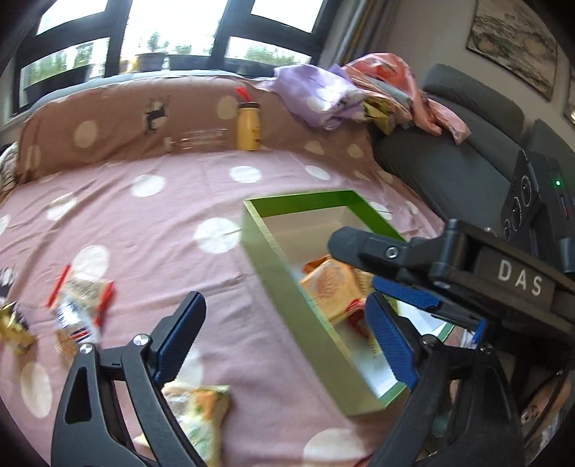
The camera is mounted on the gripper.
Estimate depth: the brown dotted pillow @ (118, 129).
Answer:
Maybe 38.1 centimetres.
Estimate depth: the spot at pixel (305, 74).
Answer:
Maybe 60.2 centimetres.
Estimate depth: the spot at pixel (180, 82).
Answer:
Maybe 42.9 centimetres.
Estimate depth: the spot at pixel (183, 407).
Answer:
Maybe 12.6 centimetres.
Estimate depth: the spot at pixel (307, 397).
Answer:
Maybe 17.5 centimetres.
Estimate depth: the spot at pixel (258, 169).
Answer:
Maybe 48.0 centimetres.
